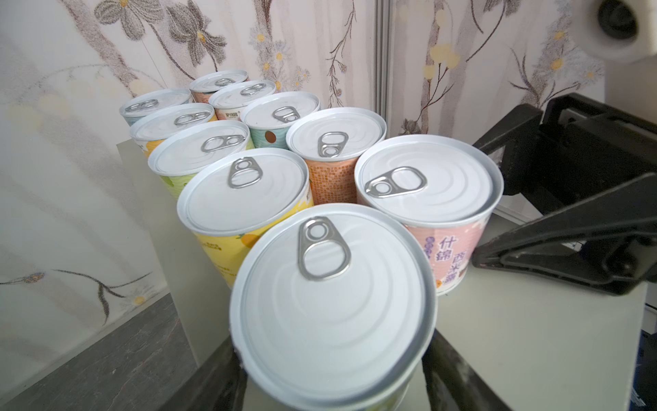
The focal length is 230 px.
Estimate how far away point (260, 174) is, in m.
0.144
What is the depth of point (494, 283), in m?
0.140
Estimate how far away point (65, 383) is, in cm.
44.9
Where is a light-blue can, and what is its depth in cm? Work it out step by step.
Pixel: (272, 113)
Edge pixels: (250, 130), (313, 112)
Apparent size = √((313 - 250)² + (130 - 112)²) = 66 px
Physical size ≈ 5.6 cm
Distance = focal length · physical size / apparent size = 230 · 5.6 / 66 = 19.5 cm
